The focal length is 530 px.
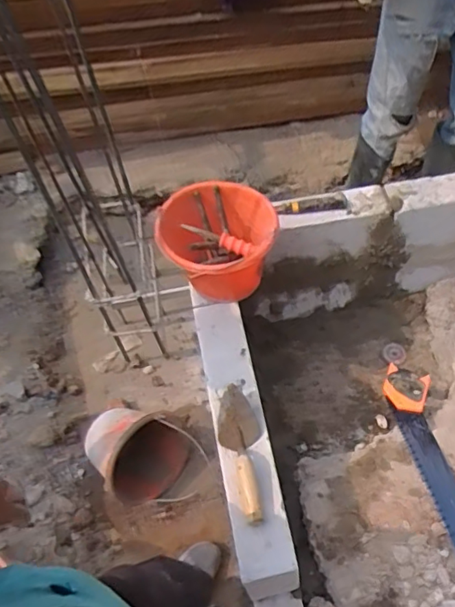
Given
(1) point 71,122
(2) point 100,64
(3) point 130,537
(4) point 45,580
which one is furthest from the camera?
(1) point 71,122

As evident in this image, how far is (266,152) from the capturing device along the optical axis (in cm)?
179.5

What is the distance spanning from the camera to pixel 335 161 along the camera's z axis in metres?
1.772

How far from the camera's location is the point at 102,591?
53.4 cm

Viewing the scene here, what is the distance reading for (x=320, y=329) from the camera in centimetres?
144.9

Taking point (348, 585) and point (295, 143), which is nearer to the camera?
point (348, 585)

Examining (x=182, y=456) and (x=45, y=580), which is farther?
(x=182, y=456)

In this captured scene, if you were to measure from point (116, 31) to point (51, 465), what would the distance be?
1.055 metres

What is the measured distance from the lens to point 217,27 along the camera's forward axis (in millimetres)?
1516

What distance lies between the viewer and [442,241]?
4.433 ft

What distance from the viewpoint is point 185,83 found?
5.302 ft

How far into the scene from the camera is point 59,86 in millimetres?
1543

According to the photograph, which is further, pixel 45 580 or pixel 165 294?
pixel 165 294

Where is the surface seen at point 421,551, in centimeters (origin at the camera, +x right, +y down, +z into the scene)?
(40.1, 51.8, 98.9)

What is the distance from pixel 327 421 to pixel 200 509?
0.405 meters

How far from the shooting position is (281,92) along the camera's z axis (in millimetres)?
1740

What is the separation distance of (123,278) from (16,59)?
1.795 ft

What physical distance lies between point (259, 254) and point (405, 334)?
23.38 inches

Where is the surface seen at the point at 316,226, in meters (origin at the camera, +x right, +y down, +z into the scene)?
(0.214, -0.168, 1.277)

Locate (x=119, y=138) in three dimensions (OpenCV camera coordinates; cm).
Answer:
(-30.7, -47.0, 179.8)

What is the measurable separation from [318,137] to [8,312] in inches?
41.49

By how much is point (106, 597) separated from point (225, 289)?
753 millimetres

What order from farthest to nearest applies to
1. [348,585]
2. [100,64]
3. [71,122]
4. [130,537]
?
[71,122], [100,64], [130,537], [348,585]
